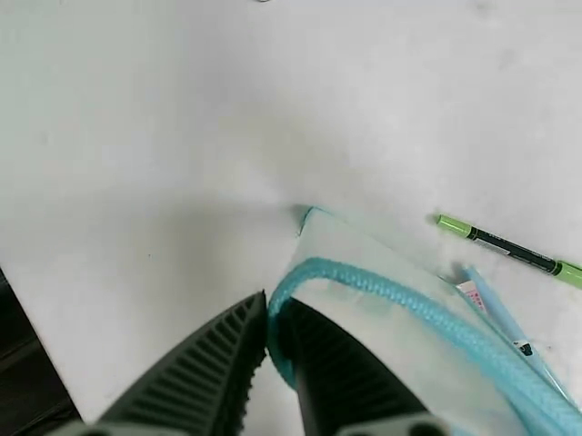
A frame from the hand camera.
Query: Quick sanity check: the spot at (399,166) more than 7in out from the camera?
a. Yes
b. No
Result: a
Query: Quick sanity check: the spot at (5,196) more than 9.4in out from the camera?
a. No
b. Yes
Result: b
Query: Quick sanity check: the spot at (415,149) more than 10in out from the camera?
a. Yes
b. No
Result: a
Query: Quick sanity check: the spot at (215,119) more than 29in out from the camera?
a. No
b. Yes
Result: a
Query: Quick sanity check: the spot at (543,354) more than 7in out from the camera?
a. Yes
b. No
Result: a
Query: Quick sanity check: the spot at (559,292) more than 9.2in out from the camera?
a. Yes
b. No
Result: a
